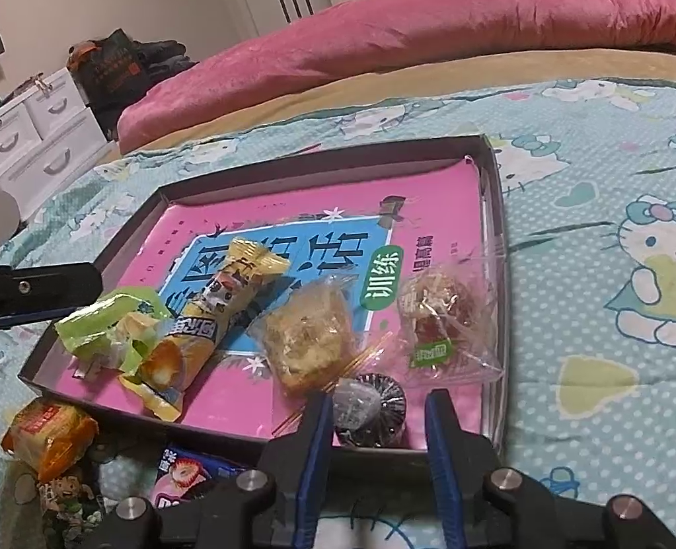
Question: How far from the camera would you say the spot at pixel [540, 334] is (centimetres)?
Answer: Looks like 16.9 centimetres.

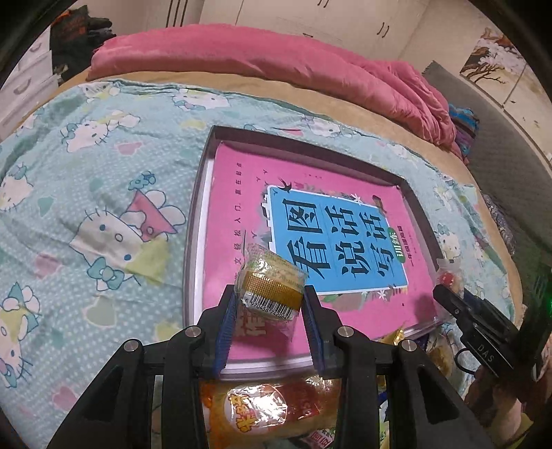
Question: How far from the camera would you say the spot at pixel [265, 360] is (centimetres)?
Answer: Looks like 13.1 centimetres.

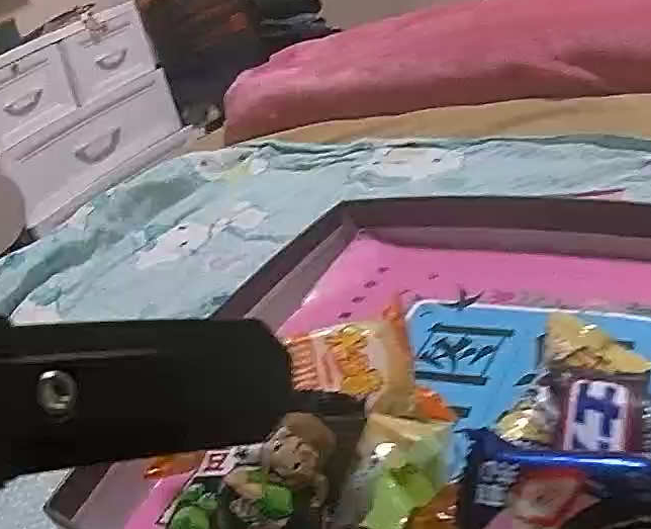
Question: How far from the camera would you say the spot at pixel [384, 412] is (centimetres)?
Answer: Looks like 18.3 centimetres.

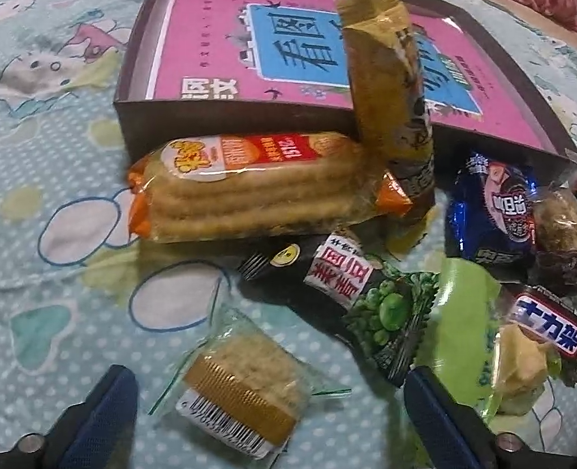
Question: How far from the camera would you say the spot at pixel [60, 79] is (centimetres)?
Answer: Looks like 17.6 centimetres.

